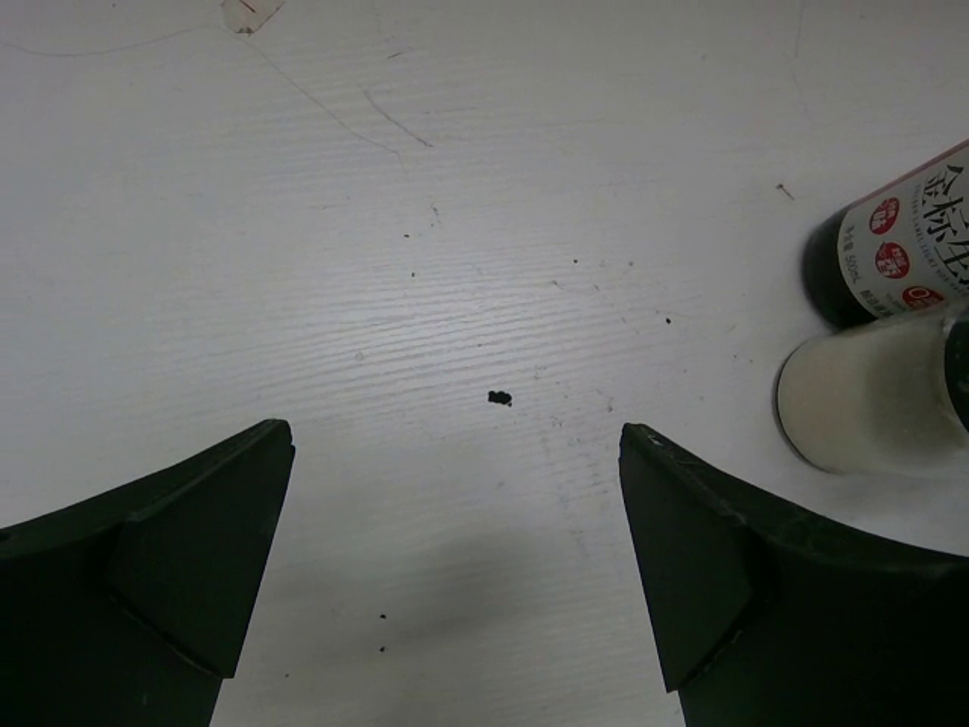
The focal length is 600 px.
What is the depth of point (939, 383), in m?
0.19
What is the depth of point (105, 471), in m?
0.23
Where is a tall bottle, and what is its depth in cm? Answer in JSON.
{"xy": [889, 256], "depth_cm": 23.0}
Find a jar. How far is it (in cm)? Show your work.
Position in the image: (869, 397)
Edge pixels: (872, 323), (872, 471)
Size in pixels = 471 − 323 = 148 px
True size ≈ 5.8 cm
Depth = focal length × true size ÷ size in pixels = 600 × 5.8 ÷ 148 = 23.5 cm
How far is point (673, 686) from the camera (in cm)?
11.2
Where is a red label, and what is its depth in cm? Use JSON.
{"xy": [886, 212], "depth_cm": 23.1}
